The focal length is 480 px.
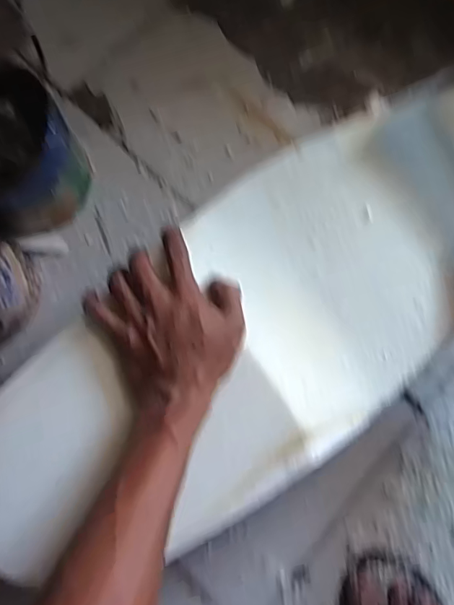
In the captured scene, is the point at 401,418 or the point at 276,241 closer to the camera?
the point at 276,241

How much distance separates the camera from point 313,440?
464 millimetres

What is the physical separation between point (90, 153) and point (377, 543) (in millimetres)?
562

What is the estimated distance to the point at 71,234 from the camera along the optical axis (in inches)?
23.05

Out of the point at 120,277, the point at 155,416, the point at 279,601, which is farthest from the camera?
the point at 279,601

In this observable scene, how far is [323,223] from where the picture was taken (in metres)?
0.494

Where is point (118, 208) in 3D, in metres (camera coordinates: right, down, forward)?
(-0.137, -0.120, 0.594)

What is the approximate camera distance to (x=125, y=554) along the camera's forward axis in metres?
0.318

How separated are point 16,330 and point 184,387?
0.267 metres

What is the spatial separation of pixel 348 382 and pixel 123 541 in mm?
253

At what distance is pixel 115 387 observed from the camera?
45.6cm

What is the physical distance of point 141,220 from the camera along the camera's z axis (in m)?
0.594

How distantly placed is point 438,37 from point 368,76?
0.414ft

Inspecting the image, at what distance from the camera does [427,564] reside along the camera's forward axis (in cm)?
57.4

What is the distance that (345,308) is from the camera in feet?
1.612

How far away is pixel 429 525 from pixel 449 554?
0.034 m

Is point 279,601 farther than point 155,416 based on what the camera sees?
Yes

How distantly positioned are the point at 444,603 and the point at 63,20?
2.671 feet

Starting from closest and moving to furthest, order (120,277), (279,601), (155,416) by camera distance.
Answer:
(155,416) < (120,277) < (279,601)

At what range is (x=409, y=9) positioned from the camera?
2.109ft

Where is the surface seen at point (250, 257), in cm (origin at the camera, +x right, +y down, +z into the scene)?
(2.3, -4.7, 48.1)

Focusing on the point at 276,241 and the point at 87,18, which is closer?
the point at 276,241

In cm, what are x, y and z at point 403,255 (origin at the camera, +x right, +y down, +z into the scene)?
(17.9, -5.0, 49.0)
